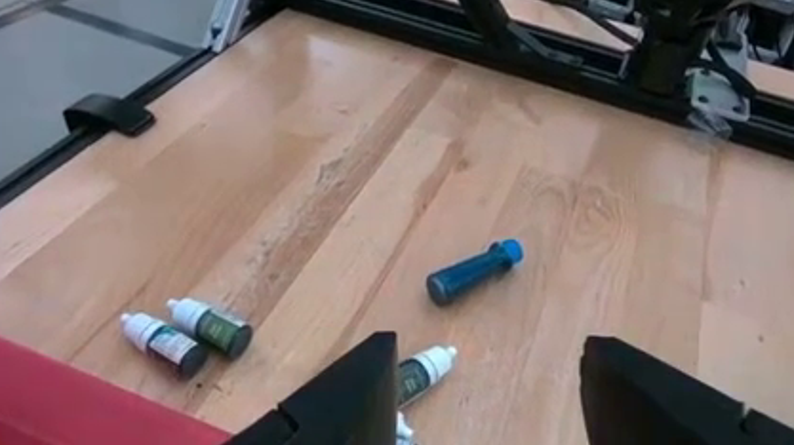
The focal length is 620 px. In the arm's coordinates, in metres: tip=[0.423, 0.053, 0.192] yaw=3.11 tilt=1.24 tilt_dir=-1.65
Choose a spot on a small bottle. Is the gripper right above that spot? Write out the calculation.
Small bottle: at (155, 339)
Where the gripper would land: below the image
Error right in the image ~ -0.124 m
Error up in the image ~ 0.130 m
Image right, in the arm's axes = (cos(yaw), sin(yaw)) = (cos(3.11), sin(3.11)) = (-1.000, 0.032)
Image up, in the arm's axes = (-sin(yaw), cos(yaw)) = (-0.032, -1.000)
Move = error right * image right + error up * image up = -0.124 * (-1.000, 0.032) + 0.130 * (-0.032, -1.000) = (0.120, -0.134) m
Target = tip + move = (0.423, 0.053) + (0.120, -0.134) = (0.543, -0.081) m
Distance to move = sqrt(0.120**2 + (-0.134)**2) = 0.180 m
Lined up (within 0.02 m)? 0.180 >= 0.02, so no
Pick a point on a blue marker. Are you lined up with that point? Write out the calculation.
Blue marker: at (459, 276)
Where the gripper would land: below the image
Error right in the image ~ 0.028 m
Error up in the image ~ 0.190 m
Image right, in the arm's axes = (cos(yaw), sin(yaw)) = (cos(3.11), sin(3.11)) = (-1.000, 0.032)
Image up, in the arm's axes = (-sin(yaw), cos(yaw)) = (-0.032, -1.000)
Move = error right * image right + error up * image up = 0.028 * (-1.000, 0.032) + 0.190 * (-0.032, -1.000) = (-0.034, -0.189) m
Target = tip + move = (0.423, 0.053) + (-0.034, -0.189) = (0.389, -0.136) m
Distance to move = sqrt((-0.034)**2 + (-0.189)**2) = 0.192 m
Lined up (within 0.02 m)? 0.192 >= 0.02, so no
